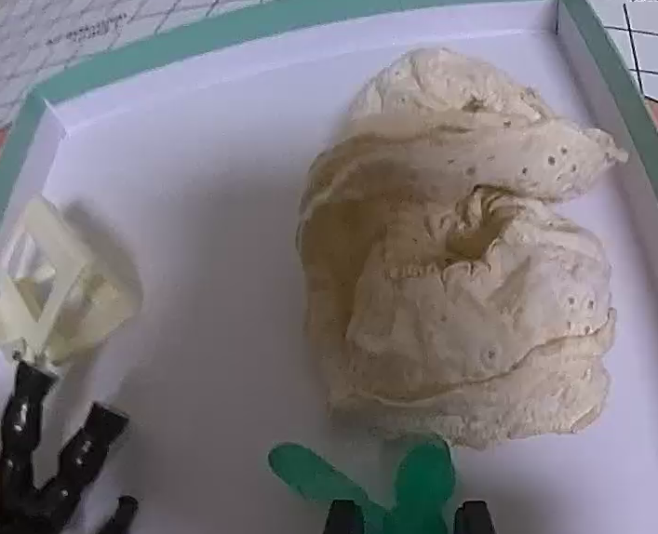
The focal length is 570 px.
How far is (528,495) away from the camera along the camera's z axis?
0.401 feet

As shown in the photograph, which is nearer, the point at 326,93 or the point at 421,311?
the point at 421,311

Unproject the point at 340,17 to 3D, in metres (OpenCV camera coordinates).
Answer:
(0.002, -0.102, 0.216)

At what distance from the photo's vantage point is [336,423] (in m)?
0.144

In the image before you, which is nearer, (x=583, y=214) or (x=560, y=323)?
(x=560, y=323)

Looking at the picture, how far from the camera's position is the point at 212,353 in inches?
6.50

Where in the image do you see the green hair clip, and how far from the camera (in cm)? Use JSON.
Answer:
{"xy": [402, 531], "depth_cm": 11.7}

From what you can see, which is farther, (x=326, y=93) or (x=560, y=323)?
(x=326, y=93)

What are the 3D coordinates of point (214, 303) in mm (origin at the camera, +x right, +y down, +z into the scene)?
(-35, 11, 174)

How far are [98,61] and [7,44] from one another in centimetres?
21.0

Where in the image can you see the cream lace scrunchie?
[458, 261]

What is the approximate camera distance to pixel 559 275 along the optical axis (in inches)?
4.36

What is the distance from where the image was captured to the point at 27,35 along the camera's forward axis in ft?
1.163

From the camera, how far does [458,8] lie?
0.210 metres

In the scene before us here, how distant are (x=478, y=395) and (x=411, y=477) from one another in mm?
27

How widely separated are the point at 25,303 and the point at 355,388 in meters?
0.110

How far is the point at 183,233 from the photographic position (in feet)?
0.635

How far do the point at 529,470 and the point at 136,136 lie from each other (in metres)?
0.200

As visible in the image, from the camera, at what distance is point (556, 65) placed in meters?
0.199
